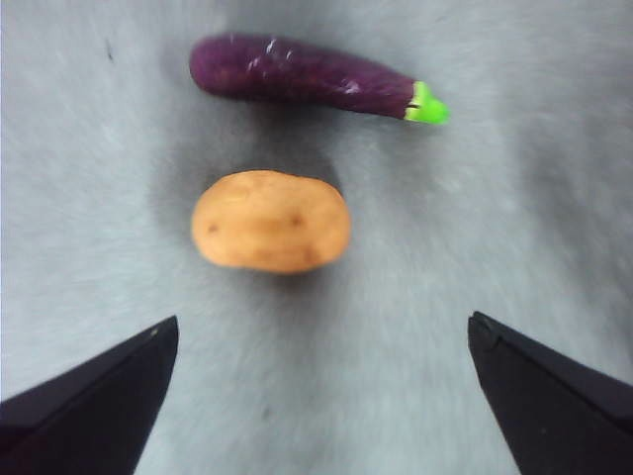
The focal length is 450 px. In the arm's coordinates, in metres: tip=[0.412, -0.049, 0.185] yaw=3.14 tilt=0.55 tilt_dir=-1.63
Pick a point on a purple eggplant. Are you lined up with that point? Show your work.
Purple eggplant: pixel (308, 78)
Spot straight below the gripper: (316, 327)
Error right in the image ≈ -0.004 m
Error up in the image ≈ 0.159 m
Image right, in the arm's axes = (cos(yaw), sin(yaw)) = (cos(3.14), sin(3.14)) = (-1.000, 0.002)
Image up, in the arm's axes = (-sin(yaw), cos(yaw)) = (-0.002, -1.000)
Move = error right × image right + error up × image up = -0.004 × (-1.000, 0.002) + 0.159 × (-0.002, -1.000) = (0.004, -0.159) m
New position = tip + move = (0.412, -0.049) + (0.004, -0.159) = (0.416, -0.208) m
Length of the move = √(0.004² + (-0.159)²) = 0.159 m
Lined up (within 0.02 m)? 0.159 ≥ 0.02, so no
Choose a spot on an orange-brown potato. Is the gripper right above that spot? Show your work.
Orange-brown potato: pixel (272, 221)
Spot straight below the gripper: (316, 327)
Error right in the image ≈ -0.024 m
Error up in the image ≈ 0.059 m
Image right, in the arm's axes = (cos(yaw), sin(yaw)) = (cos(3.14), sin(3.14)) = (-1.000, 0.002)
Image up, in the arm's axes = (-sin(yaw), cos(yaw)) = (-0.002, -1.000)
Move = error right × image right + error up × image up = -0.024 × (-1.000, 0.002) + 0.059 × (-0.002, -1.000) = (0.024, -0.059) m
New position = tip + move = (0.412, -0.049) + (0.024, -0.059) = (0.436, -0.108) m
Length of the move = √(0.024² + (-0.059)²) = 0.064 m
Lined up (within 0.02 m)? 0.064 ≥ 0.02, so no
